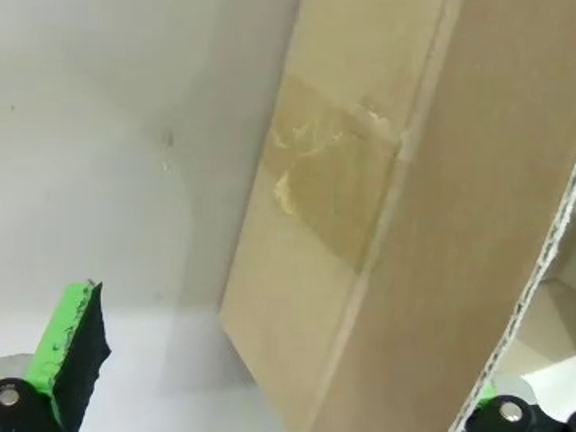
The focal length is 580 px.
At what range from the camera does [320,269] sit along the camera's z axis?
8.55 inches

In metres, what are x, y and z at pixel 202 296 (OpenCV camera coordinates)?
(-0.047, 0.046, 0.321)

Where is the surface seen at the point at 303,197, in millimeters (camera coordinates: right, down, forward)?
(6, -7, 233)

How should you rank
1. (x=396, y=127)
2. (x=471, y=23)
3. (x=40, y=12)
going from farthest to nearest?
(x=40, y=12)
(x=396, y=127)
(x=471, y=23)

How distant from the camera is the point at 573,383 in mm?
417

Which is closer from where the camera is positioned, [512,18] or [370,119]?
[512,18]

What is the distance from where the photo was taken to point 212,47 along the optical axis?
25.4cm

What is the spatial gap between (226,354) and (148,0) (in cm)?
21.6

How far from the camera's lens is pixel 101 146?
0.25m

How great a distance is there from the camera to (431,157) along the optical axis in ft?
0.51

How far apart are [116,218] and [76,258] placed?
2.9 cm

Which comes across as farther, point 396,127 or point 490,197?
point 396,127

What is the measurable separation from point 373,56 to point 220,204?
0.431ft

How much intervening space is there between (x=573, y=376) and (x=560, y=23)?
0.39 metres

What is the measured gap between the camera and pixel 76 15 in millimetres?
217

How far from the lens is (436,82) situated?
0.528 ft

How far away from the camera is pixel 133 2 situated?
22.7 centimetres

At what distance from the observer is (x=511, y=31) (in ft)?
0.38

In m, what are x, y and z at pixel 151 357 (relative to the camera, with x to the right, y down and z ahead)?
(-0.078, 0.083, 0.325)

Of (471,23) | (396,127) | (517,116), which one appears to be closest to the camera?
(517,116)

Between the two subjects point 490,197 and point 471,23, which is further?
point 471,23

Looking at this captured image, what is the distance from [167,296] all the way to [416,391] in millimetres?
204

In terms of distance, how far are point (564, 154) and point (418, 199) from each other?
0.07 meters
